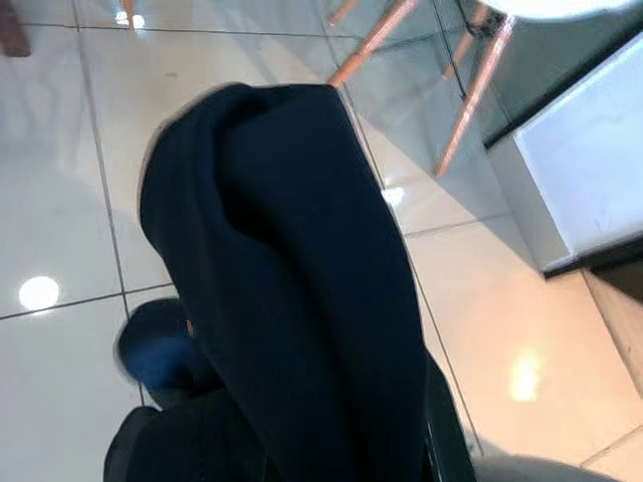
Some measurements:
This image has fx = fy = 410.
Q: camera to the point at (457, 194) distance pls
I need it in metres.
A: ~1.077 metres
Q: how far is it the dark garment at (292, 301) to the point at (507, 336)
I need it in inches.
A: ~42.3 inches
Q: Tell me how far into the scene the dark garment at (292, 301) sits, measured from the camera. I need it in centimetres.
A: ~6.8 centimetres
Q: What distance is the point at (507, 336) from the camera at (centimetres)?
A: ~101.3 centimetres
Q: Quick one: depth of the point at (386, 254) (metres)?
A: ~0.072 metres
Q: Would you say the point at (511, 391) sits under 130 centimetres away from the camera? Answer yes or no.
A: yes
